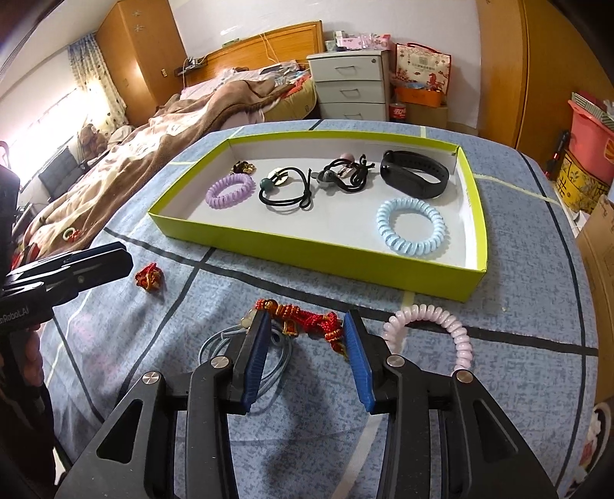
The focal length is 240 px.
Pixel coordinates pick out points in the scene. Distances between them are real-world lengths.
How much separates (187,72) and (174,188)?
2.358 metres

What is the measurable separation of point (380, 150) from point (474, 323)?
180 millimetres

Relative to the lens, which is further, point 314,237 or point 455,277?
point 314,237

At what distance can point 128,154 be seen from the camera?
2.814 feet

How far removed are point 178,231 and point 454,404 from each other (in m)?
0.223

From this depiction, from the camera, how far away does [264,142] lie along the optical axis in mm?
258

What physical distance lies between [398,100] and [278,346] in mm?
1523

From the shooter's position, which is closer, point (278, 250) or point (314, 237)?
point (278, 250)

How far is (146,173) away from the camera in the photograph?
20.77 inches

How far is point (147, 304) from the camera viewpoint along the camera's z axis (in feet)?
0.542

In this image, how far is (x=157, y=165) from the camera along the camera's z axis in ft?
1.808

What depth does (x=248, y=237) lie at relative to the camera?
5.89 inches

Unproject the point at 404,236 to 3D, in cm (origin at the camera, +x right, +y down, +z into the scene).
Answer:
(7.0, -1.5, 15.7)

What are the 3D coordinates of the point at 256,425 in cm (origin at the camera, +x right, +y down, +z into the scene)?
(-2.6, 8.9, 10.0)

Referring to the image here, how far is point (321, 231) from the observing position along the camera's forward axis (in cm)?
17.5

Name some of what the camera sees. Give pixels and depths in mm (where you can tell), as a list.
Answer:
- pink coil hair tie (430, 319)
- green-rimmed tray (307, 250): 136 mm
- black wristband (415, 173)
- purple coil (229, 190): 240 mm
- longer red cord bracelet (303, 321)
- light blue coil (411, 227): 161 mm

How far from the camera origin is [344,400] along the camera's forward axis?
0.337 feet

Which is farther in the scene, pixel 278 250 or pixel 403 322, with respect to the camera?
pixel 278 250
